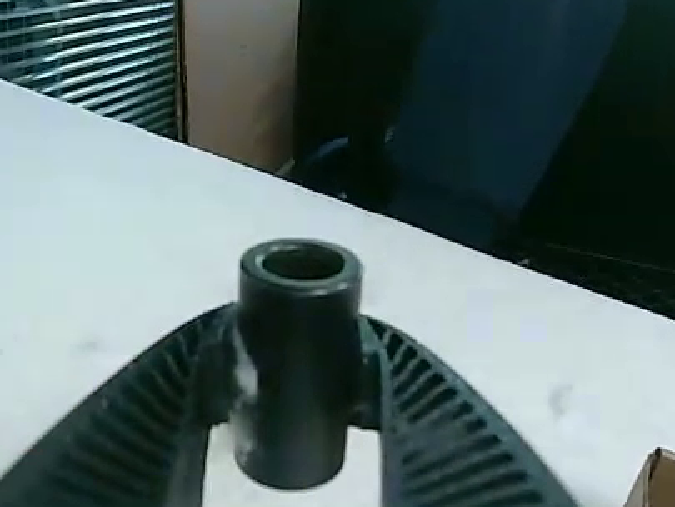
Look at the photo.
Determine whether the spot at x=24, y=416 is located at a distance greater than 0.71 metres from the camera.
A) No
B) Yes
A
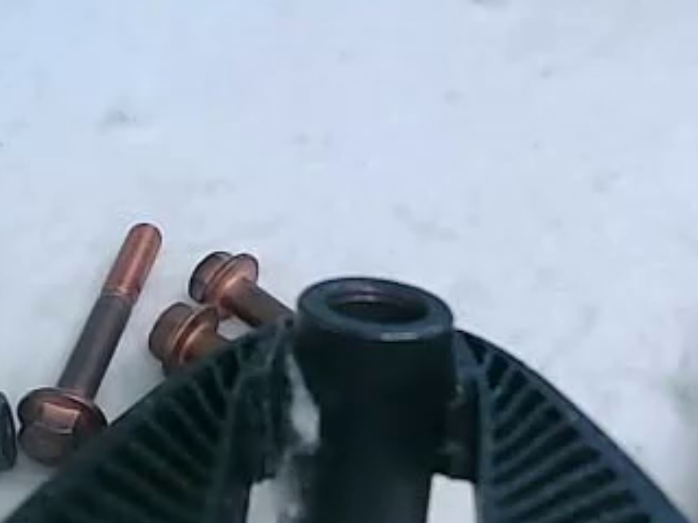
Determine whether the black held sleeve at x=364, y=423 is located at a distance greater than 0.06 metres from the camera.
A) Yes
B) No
A
